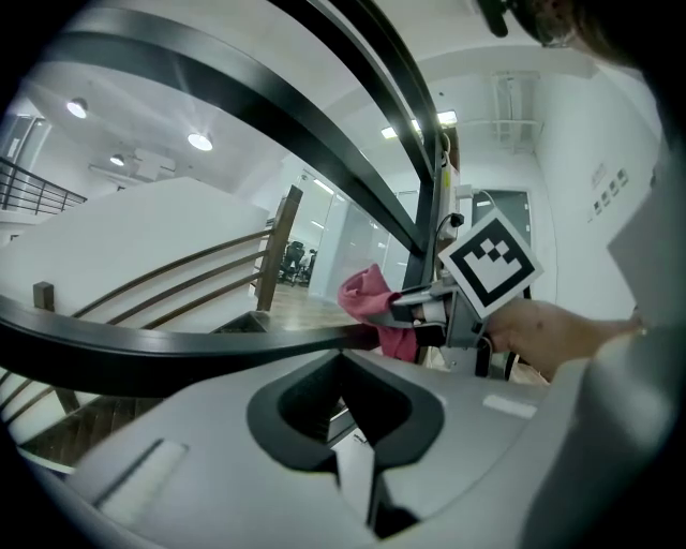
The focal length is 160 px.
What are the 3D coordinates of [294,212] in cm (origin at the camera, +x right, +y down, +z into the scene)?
(-42.6, -57.1, 141.3)

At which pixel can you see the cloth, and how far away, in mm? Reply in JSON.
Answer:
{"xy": [370, 306], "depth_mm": 184}

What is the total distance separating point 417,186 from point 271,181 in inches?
98.17

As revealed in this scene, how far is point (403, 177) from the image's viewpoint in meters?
2.585

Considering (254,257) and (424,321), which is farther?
(254,257)

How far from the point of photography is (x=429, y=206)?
0.312m

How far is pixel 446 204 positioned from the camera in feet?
1.075

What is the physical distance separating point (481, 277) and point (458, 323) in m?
0.045

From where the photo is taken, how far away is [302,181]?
2.759 m

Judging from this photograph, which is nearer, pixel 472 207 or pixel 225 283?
pixel 225 283

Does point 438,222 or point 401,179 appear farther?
point 401,179

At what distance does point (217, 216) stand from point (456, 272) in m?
1.477

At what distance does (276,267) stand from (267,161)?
2.262 meters

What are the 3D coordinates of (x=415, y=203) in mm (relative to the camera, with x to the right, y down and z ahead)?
(1236, -1187, 2427)

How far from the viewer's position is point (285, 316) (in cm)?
142.0

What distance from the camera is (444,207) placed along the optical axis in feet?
1.085

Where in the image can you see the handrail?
[215, 349]

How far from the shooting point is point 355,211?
10.845ft

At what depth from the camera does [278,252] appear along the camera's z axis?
1367mm
